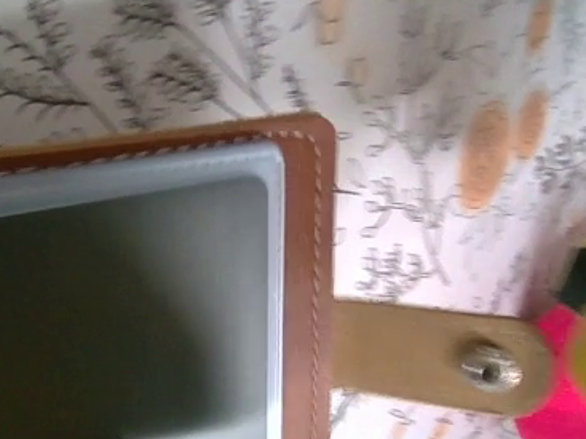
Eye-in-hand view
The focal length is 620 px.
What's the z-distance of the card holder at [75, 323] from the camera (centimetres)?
8.0 cm

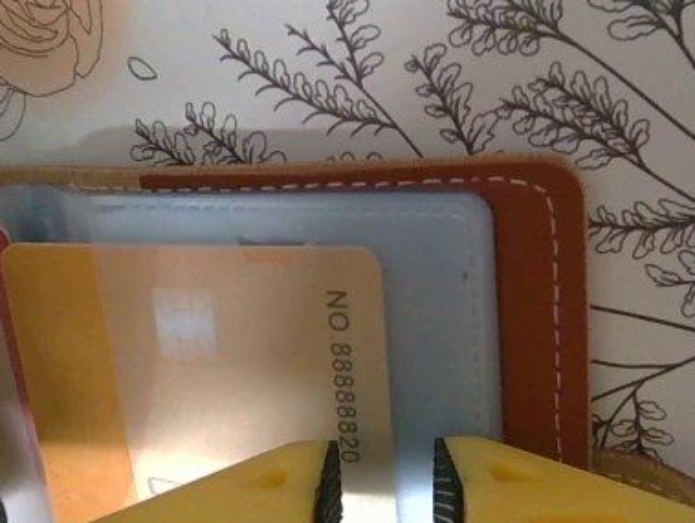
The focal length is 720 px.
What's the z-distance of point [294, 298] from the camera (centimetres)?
9.2 cm

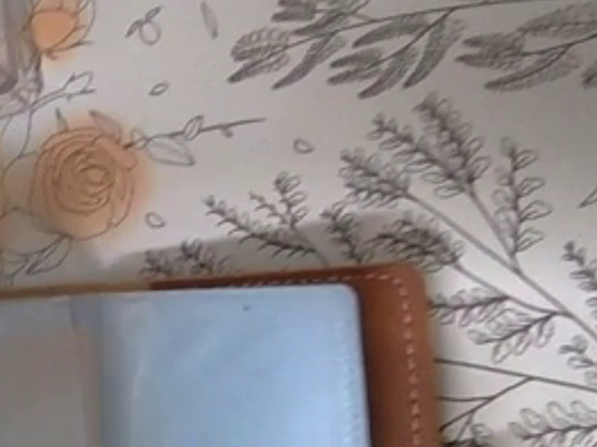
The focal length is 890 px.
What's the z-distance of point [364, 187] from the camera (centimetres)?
18.9 cm

